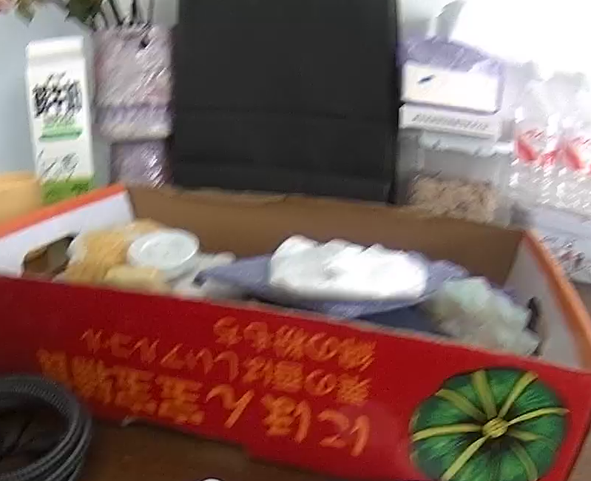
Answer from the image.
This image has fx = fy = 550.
<question>Is it more than 40 cm from the camera to the red cardboard box located at <268, 413>?
[A] No
[B] Yes</question>
<answer>[A]</answer>
<question>Is it more than 10 cm from the camera to pixel <503, 317>?
[A] No
[B] Yes</question>
<answer>[B]</answer>
<question>Is it more than 56 cm from the camera to pixel <325, 278>?
[A] Yes
[B] No</question>
<answer>[B]</answer>
<question>Is it more than 80 cm from the camera to pixel <376, 194>?
[A] Yes
[B] No</question>
<answer>[B]</answer>
<question>Is it more than 44 cm from the camera to pixel <401, 460>?
[A] Yes
[B] No</question>
<answer>[B]</answer>
<question>Is it more than 13 cm from the camera to pixel <375, 313>?
[A] No
[B] Yes</question>
<answer>[B]</answer>
<question>Give the depth of pixel <206, 129> relative to the camera.
[A] 64.2 cm
[B] 105.7 cm
[C] 39.0 cm</question>
<answer>[A]</answer>
<question>What is the Euclidean distance between pixel <375, 313> and pixel <401, 460>?
[A] 14.8 cm
[B] 6.7 cm</question>
<answer>[B]</answer>
